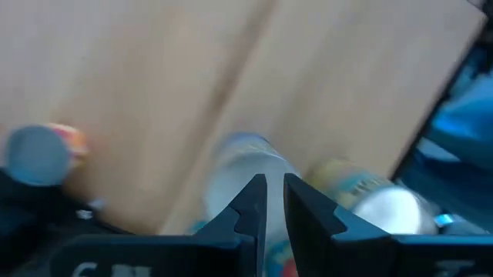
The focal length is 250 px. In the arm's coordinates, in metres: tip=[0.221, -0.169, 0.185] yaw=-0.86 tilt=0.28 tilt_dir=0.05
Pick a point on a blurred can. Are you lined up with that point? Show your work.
Blurred can: at (246, 171)
Going straight down, the gripper lands at: (250, 160)
Error right in the image ≈ -0.003 m
Error up in the image ≈ -0.007 m
Image right, in the arm's axes = (cos(yaw), sin(yaw)) = (cos(-0.86), sin(-0.86)) = (0.652, -0.758)
Image up, in the arm's axes = (-sin(yaw), cos(yaw)) = (0.758, 0.652)
Move = error right * image right + error up * image up = -0.003 * (0.652, -0.758) + (-0.007) * (0.758, 0.652) = (-0.007, -0.002) m
New position = tip + move = (0.221, -0.169) + (-0.007, -0.002) = (0.214, -0.171) m
Length of the move = sqrt((-0.007)^2 + (-0.002)^2) = 0.007 m
Lined up (within 0.02 m)? 0.007 < 0.02, so yes
